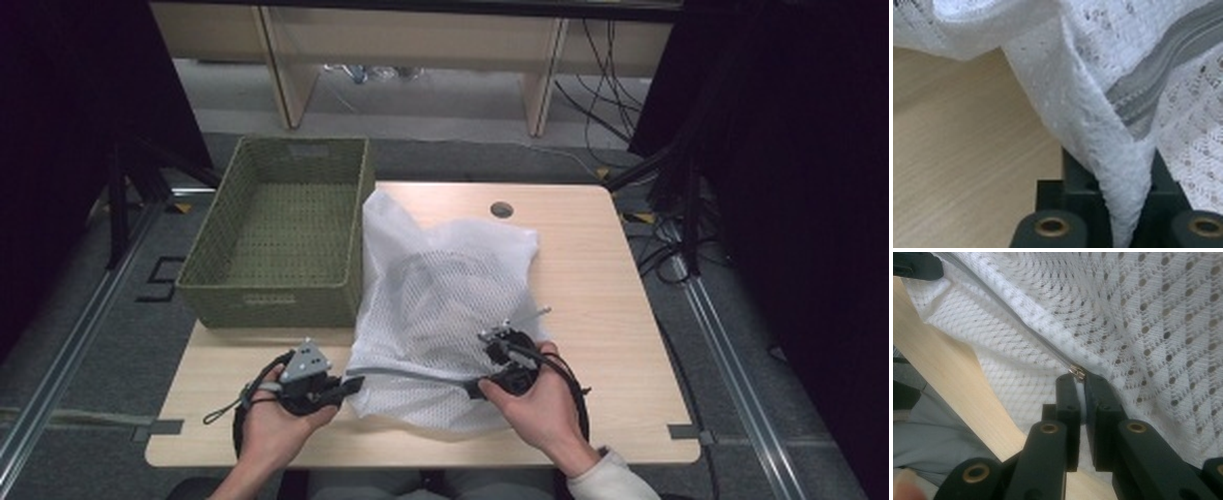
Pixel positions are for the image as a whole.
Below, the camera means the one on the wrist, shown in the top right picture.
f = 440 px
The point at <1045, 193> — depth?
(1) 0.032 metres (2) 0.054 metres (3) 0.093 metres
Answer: 3
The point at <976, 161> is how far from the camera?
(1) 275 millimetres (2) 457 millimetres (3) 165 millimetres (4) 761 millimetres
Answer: 3
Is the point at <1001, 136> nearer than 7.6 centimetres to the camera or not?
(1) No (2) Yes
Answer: 1
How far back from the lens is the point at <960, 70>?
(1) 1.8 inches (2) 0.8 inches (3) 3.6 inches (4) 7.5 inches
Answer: 4
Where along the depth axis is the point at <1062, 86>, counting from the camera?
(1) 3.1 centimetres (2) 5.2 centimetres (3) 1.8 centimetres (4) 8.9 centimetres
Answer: 4
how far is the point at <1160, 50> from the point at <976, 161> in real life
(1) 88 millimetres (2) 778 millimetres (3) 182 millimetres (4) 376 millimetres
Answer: 1
